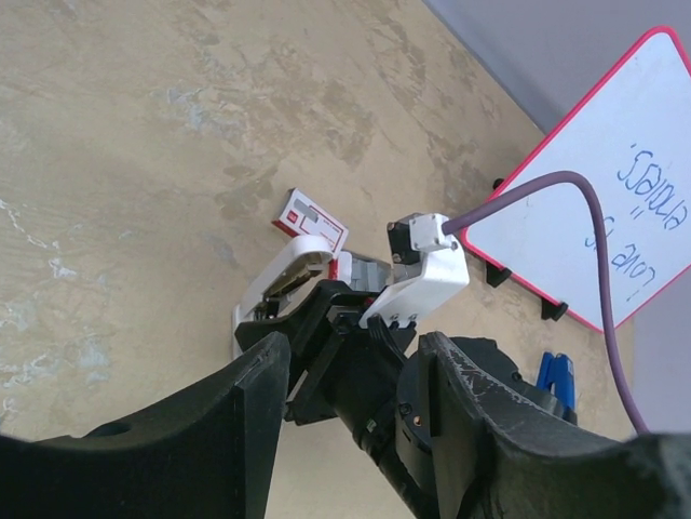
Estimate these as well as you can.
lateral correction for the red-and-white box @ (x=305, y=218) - 0.06 meters to the left
